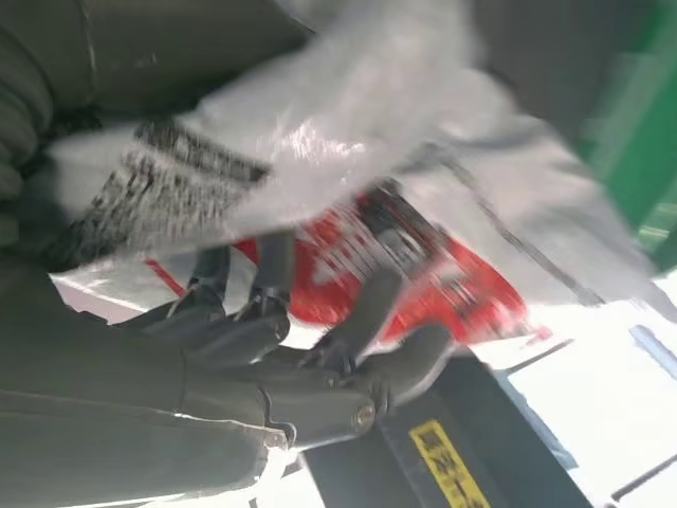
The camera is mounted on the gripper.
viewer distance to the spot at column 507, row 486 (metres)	0.25
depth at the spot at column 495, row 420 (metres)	0.27
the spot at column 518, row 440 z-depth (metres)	0.27
